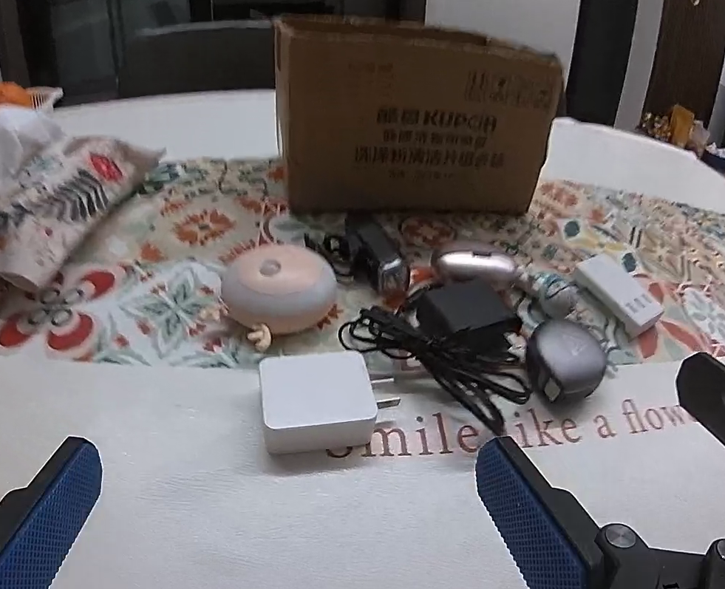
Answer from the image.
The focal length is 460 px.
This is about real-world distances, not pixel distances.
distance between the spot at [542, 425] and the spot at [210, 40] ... 31.3 in
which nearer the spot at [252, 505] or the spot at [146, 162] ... the spot at [252, 505]
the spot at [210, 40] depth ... 27.5 in
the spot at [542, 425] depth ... 9.3 in
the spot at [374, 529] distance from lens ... 7.3 in
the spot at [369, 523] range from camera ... 7.3 in
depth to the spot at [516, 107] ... 13.2 in
